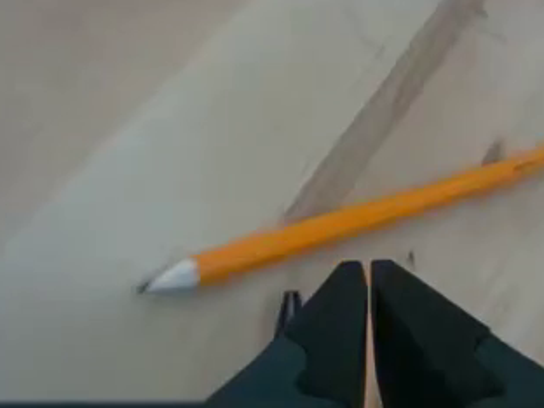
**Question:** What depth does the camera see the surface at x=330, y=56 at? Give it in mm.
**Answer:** That's 163 mm.

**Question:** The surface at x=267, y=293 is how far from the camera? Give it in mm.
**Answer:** It's 142 mm away.

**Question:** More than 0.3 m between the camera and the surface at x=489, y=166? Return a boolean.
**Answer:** False

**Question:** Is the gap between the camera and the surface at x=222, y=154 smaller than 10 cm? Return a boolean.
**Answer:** False

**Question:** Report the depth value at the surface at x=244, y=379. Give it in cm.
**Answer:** Roughly 6.4 cm.

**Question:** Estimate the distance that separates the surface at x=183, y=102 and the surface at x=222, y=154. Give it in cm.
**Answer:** The distance is about 1.6 cm.

